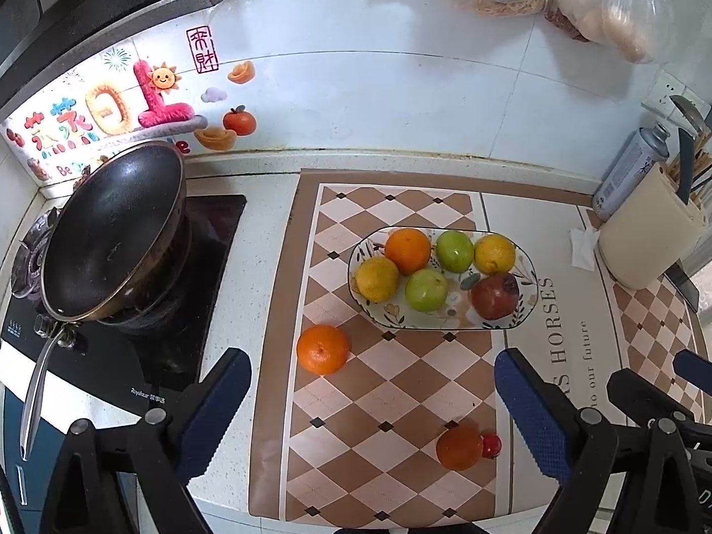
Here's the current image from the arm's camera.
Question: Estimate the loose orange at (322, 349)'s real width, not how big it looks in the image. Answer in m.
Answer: Just about 0.064 m.

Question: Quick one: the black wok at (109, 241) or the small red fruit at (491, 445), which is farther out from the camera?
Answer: The black wok is farther.

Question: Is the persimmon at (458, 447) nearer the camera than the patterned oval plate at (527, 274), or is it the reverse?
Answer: The nearer one is the persimmon.

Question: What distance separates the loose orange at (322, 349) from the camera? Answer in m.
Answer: I'd estimate 0.346 m.

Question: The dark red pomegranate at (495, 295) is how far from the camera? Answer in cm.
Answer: Its depth is about 36.3 cm.

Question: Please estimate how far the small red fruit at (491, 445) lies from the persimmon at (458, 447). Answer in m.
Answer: My estimate is 0.055 m.

